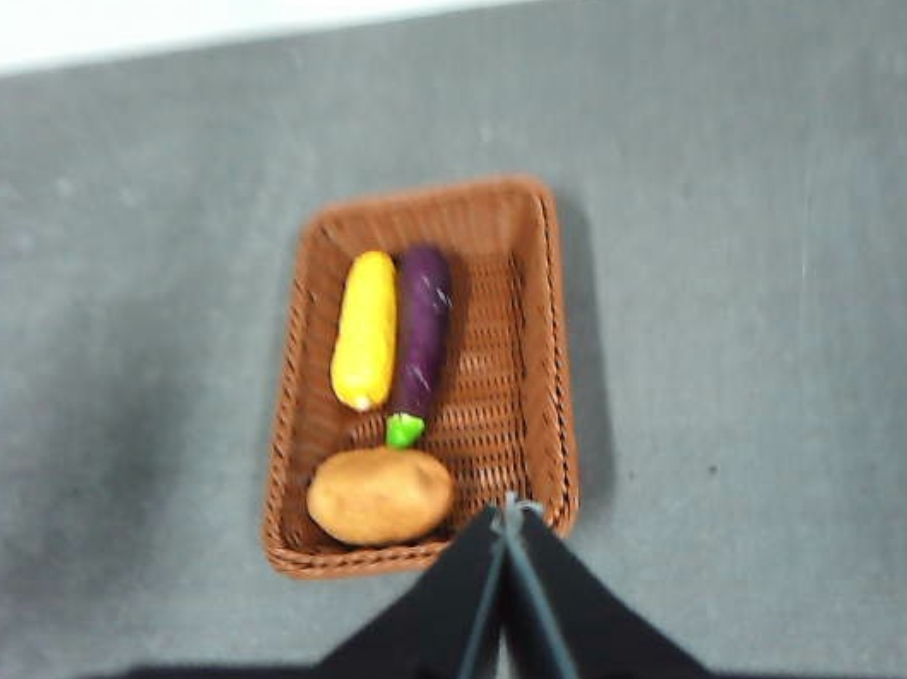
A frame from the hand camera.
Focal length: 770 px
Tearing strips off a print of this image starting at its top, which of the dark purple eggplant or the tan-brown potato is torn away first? The dark purple eggplant
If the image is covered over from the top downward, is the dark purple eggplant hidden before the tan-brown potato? Yes
